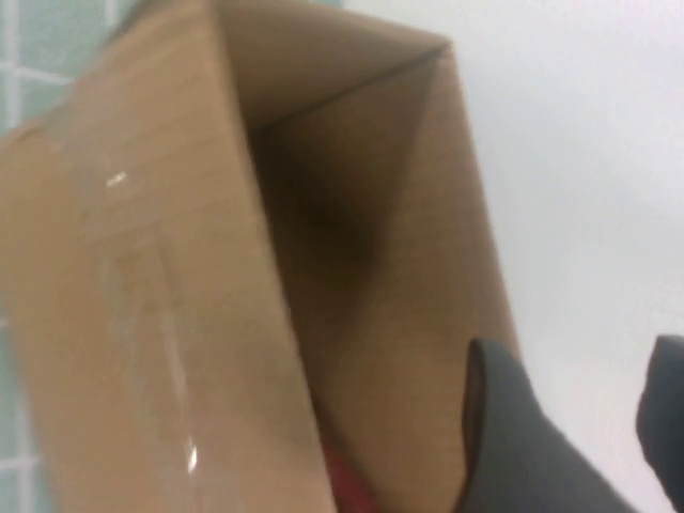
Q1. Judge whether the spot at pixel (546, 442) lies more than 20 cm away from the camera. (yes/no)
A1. no

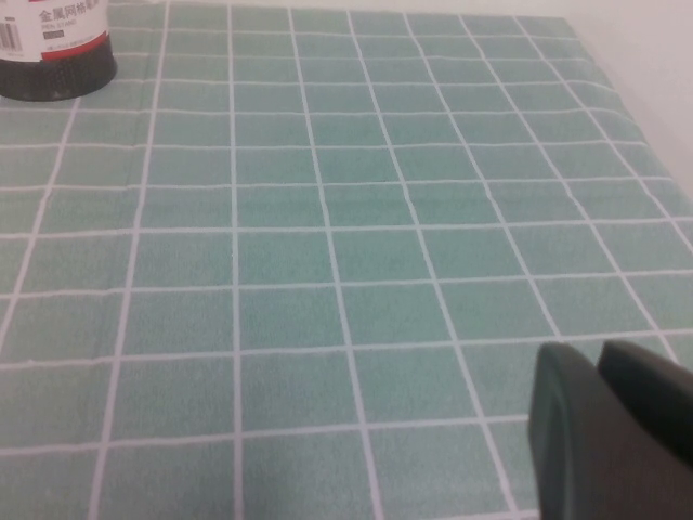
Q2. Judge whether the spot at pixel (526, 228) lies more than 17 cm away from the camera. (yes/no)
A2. yes

